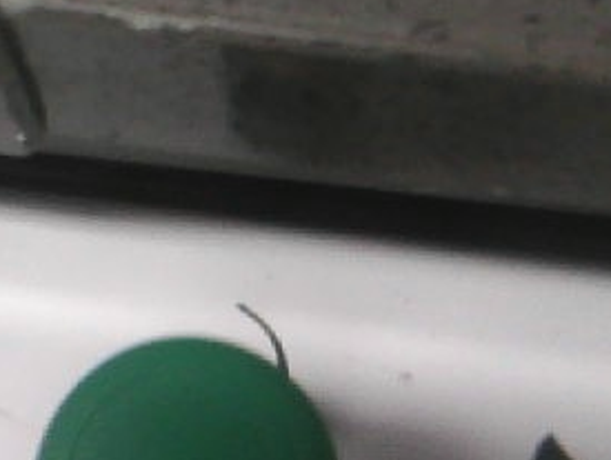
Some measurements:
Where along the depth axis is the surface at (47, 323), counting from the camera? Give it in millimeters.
214 mm

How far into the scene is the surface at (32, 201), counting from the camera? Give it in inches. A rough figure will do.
9 in

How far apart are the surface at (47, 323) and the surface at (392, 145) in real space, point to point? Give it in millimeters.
88 mm

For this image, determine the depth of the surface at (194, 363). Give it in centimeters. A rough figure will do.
14 cm

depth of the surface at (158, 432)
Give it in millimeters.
135 mm

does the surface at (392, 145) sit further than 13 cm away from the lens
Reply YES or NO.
YES

